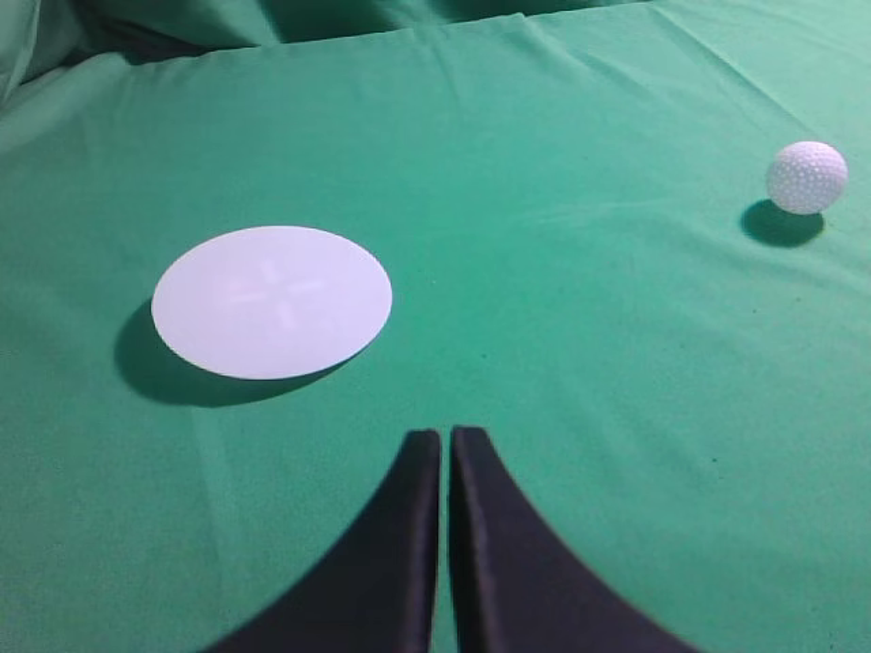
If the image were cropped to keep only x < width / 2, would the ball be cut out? yes
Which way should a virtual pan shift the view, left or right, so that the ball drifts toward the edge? left
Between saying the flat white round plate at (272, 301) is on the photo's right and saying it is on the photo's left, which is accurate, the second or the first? the second
